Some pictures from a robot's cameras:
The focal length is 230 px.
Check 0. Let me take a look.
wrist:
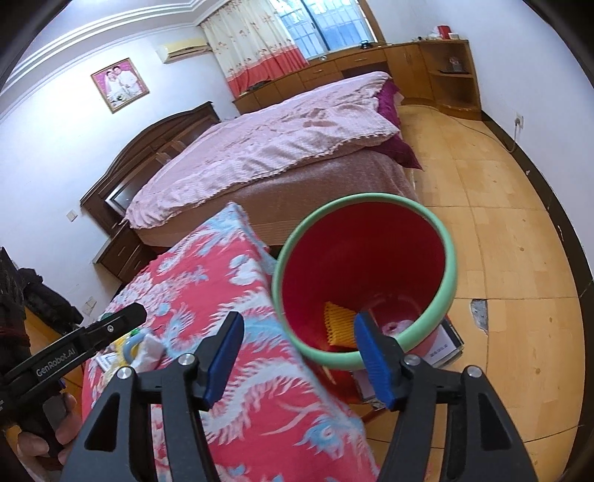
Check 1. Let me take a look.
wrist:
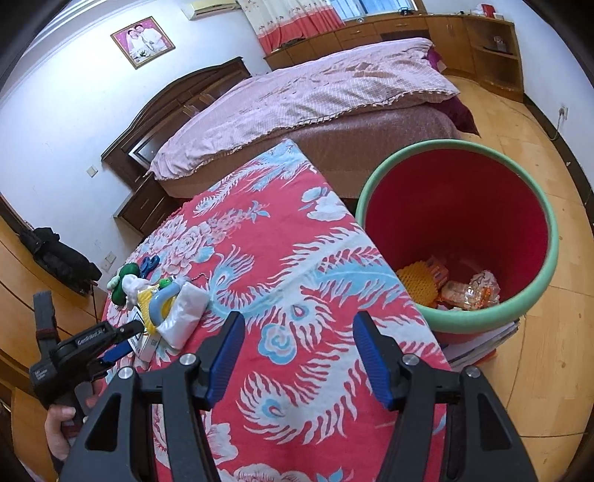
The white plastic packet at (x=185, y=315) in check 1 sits 21 cm from the camera.
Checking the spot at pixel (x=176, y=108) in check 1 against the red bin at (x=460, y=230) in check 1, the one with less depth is the red bin at (x=460, y=230) in check 1.
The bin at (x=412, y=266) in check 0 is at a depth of 36 cm.
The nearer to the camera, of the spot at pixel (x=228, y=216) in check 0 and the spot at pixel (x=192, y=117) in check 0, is the spot at pixel (x=228, y=216) in check 0.
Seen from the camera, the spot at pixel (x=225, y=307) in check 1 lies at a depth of 22 cm.
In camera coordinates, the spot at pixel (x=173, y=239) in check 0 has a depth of 135 cm.
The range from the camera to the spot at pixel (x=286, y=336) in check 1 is 17 cm.
